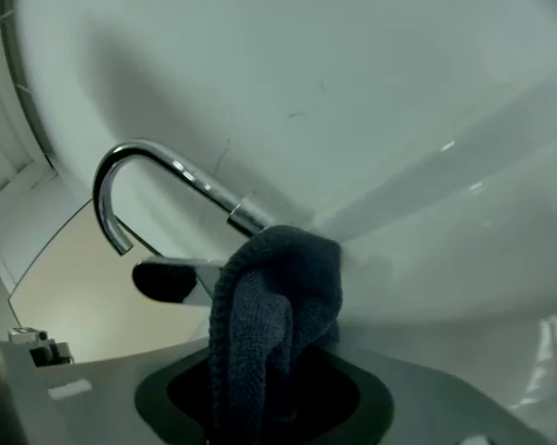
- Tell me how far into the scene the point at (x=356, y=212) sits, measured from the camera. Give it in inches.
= 6.6
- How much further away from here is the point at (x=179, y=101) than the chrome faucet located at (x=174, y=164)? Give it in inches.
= 1.3
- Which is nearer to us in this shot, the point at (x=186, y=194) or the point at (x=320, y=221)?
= point at (x=320, y=221)
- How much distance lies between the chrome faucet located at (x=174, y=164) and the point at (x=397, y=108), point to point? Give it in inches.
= 7.2
